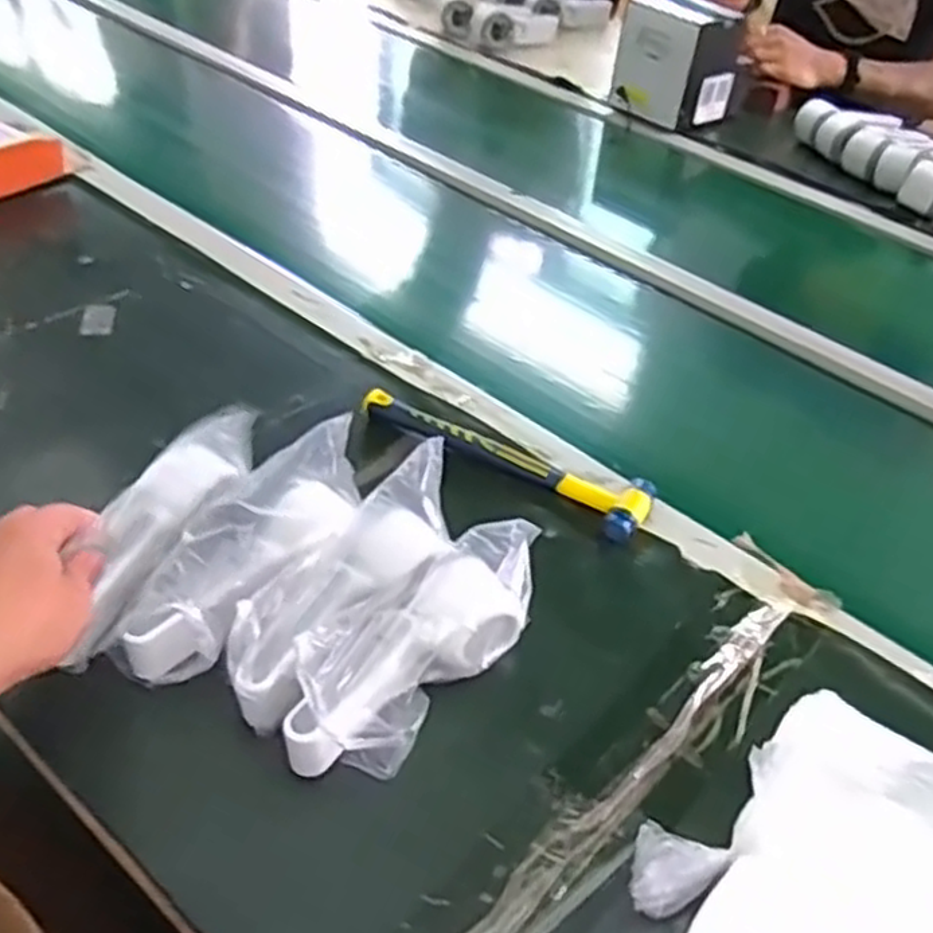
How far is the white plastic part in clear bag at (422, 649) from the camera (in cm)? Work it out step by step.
Opposite edges: (524, 520), (293, 772)
True size ≈ 20.4 cm
Apparent size = √((524 − 293)² + (772 − 520)²) = 342 px
Focal length ≈ 910 px
Depth = focal length × true size ÷ apparent size = 910 × 20.4 ÷ 342 = 54.3 cm
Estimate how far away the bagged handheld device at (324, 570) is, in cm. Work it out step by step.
Opposite edges: (442, 466), (234, 693)
True size ≈ 18.7 cm
Apparent size = √((442 − 234)² + (693 − 466)²) = 308 px
Depth = focal length × true size ÷ apparent size = 910 × 18.7 ÷ 308 = 55.2 cm
